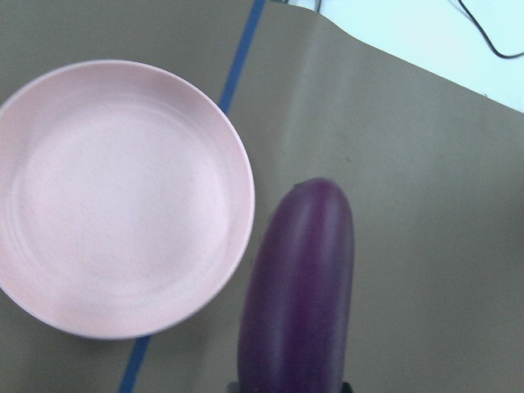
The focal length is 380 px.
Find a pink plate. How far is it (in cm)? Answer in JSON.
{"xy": [128, 190], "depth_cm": 30.2}
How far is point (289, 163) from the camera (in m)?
0.326
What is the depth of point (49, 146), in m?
0.300
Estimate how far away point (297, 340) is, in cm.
11.8
